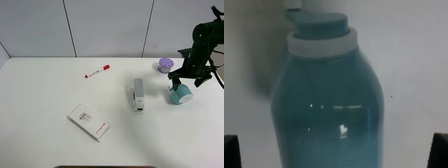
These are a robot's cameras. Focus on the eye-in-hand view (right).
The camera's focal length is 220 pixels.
Query: From where this photo was taken, how far away is the surface at 272,21?
Result: Depth: 16.3 cm.
Query: Camera-to-surface at 299,43 range?
Result: That's 15.8 cm.
Query: please estimate depth for the surface at 440,65
Result: I'd estimate 19.6 cm.
Query: Estimate depth: the surface at 352,9.
Result: Maybe 16.7 cm.
Query: How far back from the lens is the surface at 382,47?
Result: Depth: 18.2 cm.
Query: What distance is the surface at 289,22 from the camera at?
Result: That's 16.5 cm.
